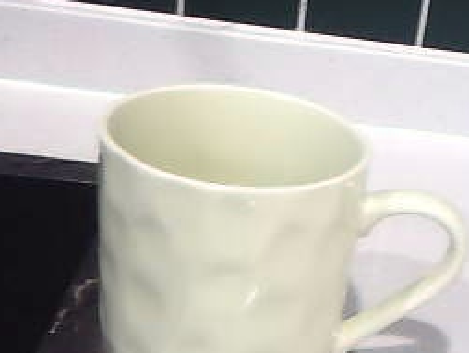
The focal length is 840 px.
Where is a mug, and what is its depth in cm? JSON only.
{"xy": [237, 207], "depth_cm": 24.7}
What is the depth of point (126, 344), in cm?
28.6
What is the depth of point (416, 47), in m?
0.55
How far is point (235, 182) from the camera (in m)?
0.33
